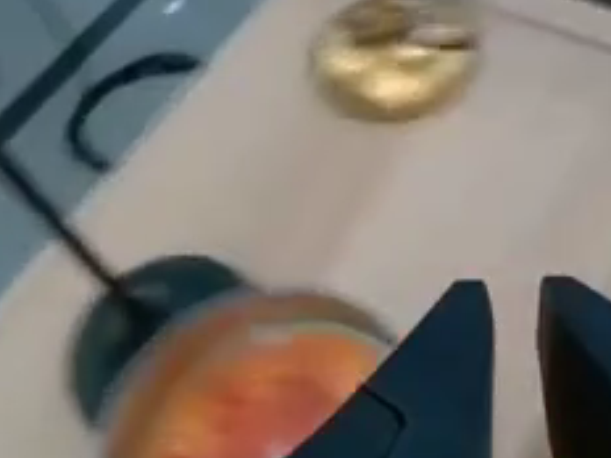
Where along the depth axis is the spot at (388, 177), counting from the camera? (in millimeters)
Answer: Estimated at 322 millimeters.
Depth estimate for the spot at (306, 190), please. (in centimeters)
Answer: About 32.7 centimeters.
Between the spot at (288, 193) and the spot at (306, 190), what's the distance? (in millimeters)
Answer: Looks like 7 millimeters.
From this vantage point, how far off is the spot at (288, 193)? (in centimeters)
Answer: I'd say 32.9 centimeters.
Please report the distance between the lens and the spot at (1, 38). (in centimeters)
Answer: The camera is 194.3 centimeters from the spot at (1, 38).
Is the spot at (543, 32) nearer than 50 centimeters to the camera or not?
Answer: yes
